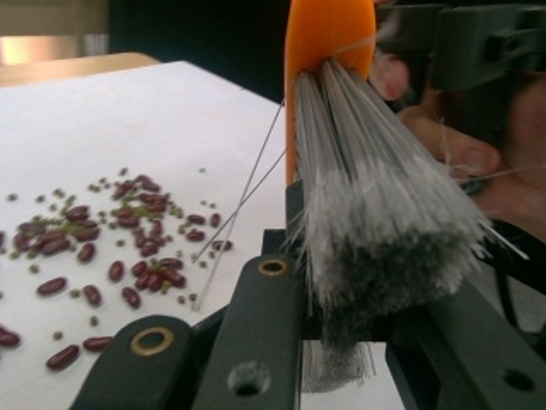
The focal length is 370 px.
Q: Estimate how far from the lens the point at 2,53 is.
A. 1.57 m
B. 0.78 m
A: A
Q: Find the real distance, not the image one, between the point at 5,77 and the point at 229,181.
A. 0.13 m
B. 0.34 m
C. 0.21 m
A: B
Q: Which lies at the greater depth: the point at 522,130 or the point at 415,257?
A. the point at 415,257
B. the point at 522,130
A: B
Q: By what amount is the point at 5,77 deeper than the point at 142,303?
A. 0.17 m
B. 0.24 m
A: B
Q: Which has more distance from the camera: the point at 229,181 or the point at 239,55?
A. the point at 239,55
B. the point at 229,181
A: A
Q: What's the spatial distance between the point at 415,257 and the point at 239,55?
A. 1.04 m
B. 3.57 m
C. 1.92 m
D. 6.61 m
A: A
